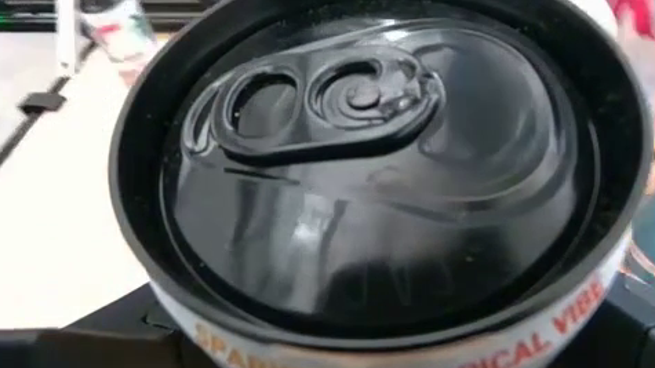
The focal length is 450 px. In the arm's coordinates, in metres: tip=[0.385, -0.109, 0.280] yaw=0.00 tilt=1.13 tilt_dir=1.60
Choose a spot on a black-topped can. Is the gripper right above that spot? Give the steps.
Black-topped can: at (379, 137)
Where the gripper would land: (384, 235)
Gap right in the image ≈ -0.002 m
Gap up in the image ≈ -0.012 m (measured parallel to the ground, though from here the point appears above the landing spot)
Image right, in the arm's axes = (cos(yaw), sin(yaw)) = (cos(0.00), sin(0.00)) = (1.000, 0.000)
Image up, in the arm's axes = (-sin(yaw), cos(yaw)) = (0.000, 1.000)
Move = gap right × image right + gap up × image up = -0.002 × (1.000, 0.000) + (-0.012) × (0.000, 1.000) = (-0.002, -0.012) m
New position = tip + move = (0.385, -0.109) + (-0.002, -0.012) = (0.383, -0.121) m
Length of the move = √((-0.002)² + (-0.012)²) = 0.012 m
Lined up (within 0.02 m)? 0.012 < 0.02, so yes
